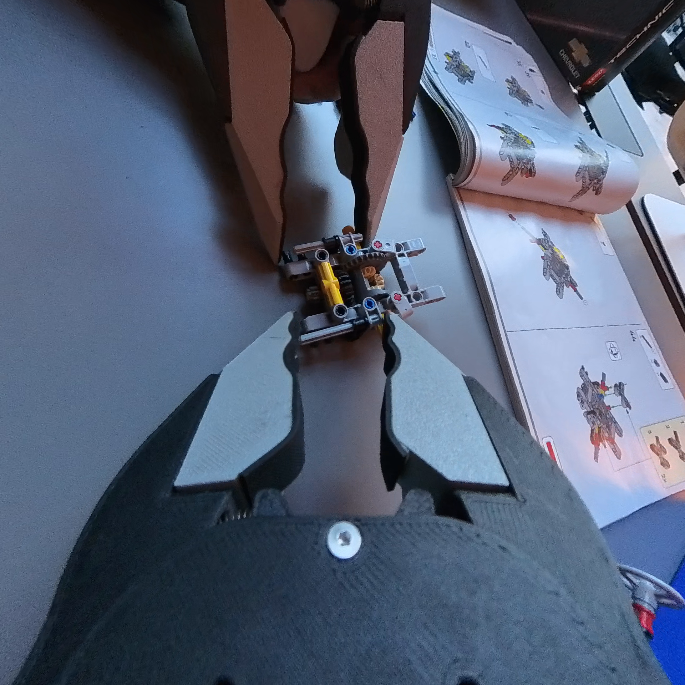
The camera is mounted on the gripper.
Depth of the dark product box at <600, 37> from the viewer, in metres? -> 0.352 metres
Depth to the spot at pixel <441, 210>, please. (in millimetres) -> 227 millimetres
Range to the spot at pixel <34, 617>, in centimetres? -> 9.6 centimetres
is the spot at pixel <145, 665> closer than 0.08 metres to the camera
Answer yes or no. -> yes
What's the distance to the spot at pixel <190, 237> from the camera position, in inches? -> 6.0 inches
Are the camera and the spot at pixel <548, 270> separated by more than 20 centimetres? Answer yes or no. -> yes
